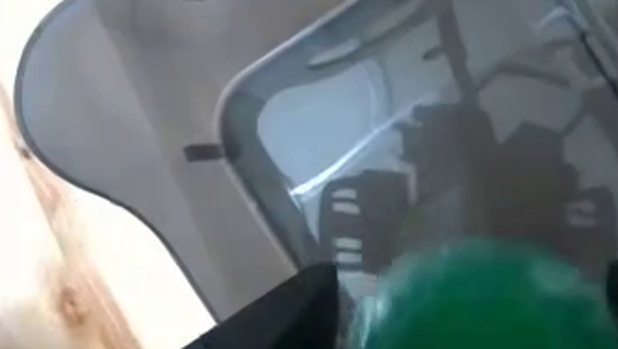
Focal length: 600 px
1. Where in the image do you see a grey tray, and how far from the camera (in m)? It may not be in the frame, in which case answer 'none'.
(119,36), 0.216 m
